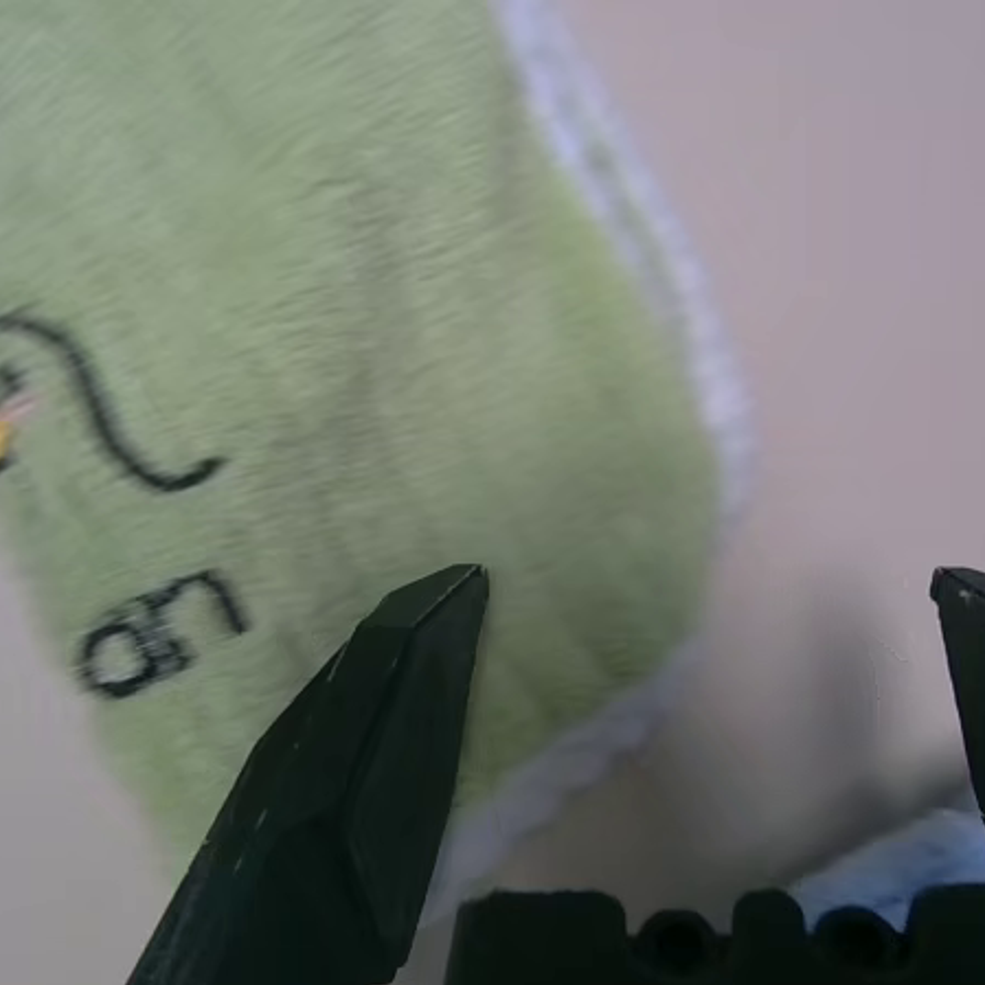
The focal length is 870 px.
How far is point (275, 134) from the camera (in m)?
0.13
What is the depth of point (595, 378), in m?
0.15
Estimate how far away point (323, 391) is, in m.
0.13
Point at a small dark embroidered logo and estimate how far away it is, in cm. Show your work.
Location: (132, 652)
Edge pixels: (138, 598), (177, 674)
Size in the image = sqrt((177 - 138)**2 + (674 - 598)**2) = 85 px
Real size ~ 1.2 cm
Depth = focal length * real size / size in the image = 870 * 1.2 / 85 = 12.3 cm
